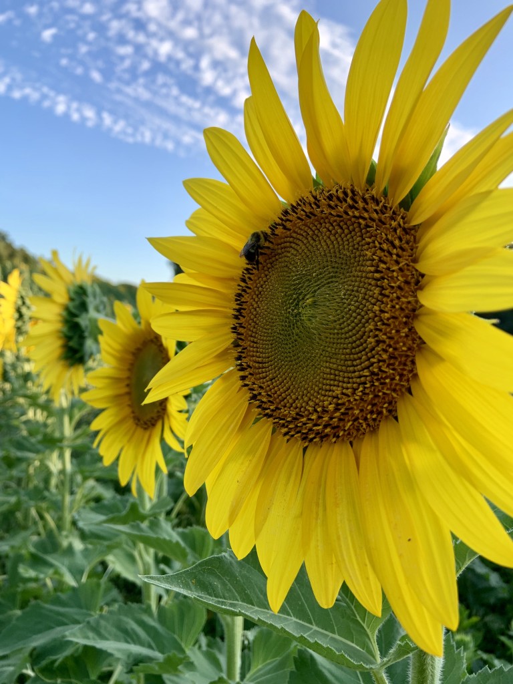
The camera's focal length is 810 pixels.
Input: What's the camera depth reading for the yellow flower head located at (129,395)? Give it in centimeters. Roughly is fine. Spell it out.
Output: eighty-seven centimetres
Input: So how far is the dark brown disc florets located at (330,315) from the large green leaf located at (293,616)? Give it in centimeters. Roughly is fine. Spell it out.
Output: sixteen centimetres
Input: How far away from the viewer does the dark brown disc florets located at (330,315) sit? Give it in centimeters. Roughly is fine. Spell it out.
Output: forty-three centimetres
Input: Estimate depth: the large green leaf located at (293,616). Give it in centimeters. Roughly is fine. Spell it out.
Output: forty-three centimetres
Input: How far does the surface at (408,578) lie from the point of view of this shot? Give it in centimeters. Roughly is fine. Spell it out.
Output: thirty-seven centimetres
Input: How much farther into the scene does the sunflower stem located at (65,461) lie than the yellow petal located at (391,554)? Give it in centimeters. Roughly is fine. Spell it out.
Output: ninety centimetres
